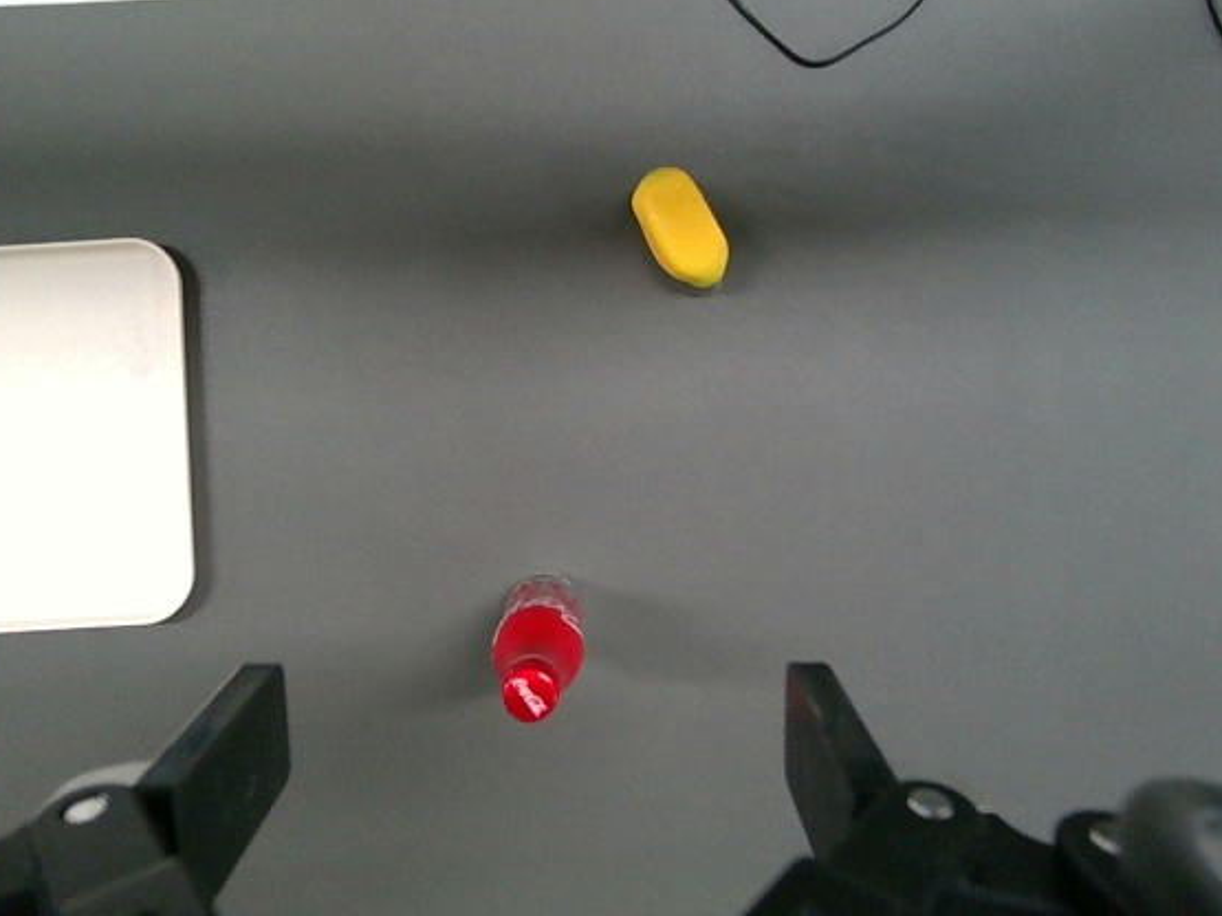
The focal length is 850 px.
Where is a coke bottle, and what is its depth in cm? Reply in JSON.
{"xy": [533, 648], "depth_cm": 44.5}
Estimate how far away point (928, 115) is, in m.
0.606
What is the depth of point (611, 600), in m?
0.591
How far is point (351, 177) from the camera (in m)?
0.600
